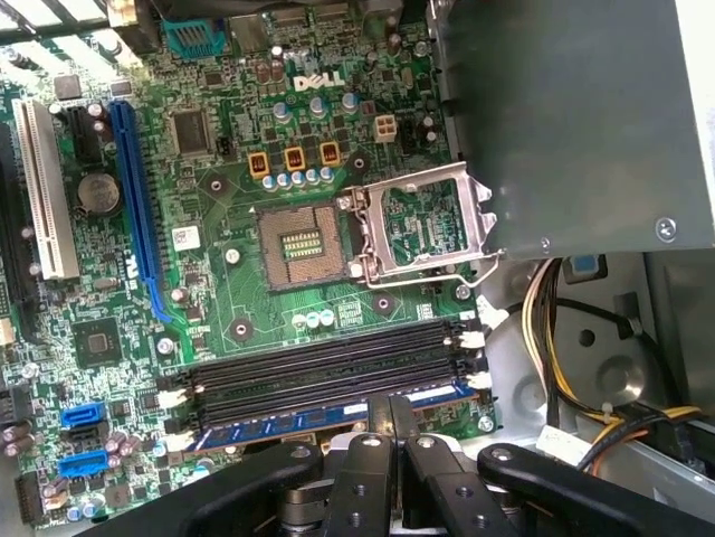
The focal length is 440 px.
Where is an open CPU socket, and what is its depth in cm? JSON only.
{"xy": [301, 239], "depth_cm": 23.1}
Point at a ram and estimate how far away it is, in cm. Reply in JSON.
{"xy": [324, 420], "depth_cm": 20.9}
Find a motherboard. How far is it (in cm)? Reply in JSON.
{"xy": [222, 337], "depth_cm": 22.8}
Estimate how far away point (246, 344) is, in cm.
22.9
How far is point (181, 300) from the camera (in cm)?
22.4
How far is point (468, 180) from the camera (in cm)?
21.3
